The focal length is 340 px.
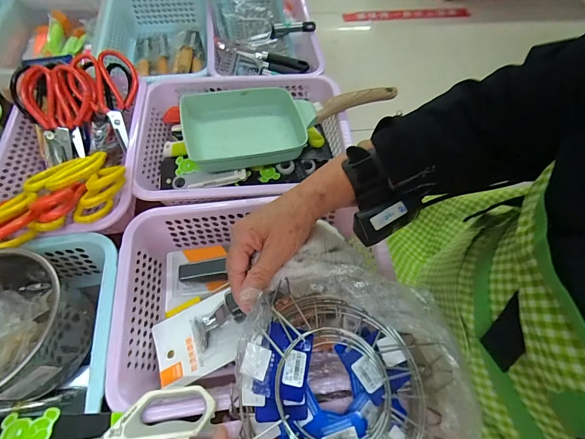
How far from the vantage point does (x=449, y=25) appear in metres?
1.84

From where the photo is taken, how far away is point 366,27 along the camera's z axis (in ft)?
5.49

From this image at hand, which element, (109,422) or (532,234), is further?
(109,422)

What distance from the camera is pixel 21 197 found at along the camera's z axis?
1.515 ft

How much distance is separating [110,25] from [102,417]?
775mm

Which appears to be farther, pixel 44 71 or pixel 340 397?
pixel 44 71

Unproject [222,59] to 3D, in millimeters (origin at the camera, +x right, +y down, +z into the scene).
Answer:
(-137, -315, 648)

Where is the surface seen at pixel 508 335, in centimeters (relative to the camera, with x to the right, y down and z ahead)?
(18.0, 9.6, 28.2)

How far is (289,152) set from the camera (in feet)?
1.71

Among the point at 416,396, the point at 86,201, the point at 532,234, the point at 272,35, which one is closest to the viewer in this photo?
the point at 532,234

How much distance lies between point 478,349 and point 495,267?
0.09 meters

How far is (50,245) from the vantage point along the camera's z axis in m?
0.44

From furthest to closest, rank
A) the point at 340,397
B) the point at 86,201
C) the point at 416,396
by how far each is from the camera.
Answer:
the point at 86,201 → the point at 340,397 → the point at 416,396

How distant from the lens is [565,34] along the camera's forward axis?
6.501ft

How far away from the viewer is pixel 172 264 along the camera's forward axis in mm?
509

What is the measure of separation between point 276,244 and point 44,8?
879 mm

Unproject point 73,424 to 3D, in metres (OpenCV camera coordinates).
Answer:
(-0.217, 0.203, 0.346)

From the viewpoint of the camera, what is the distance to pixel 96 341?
1.271 feet

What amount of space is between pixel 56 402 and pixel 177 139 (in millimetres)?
411

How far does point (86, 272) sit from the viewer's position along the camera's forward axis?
1.594 ft

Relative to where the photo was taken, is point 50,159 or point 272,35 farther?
point 272,35

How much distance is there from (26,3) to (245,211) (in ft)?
2.51

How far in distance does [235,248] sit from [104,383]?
210 millimetres
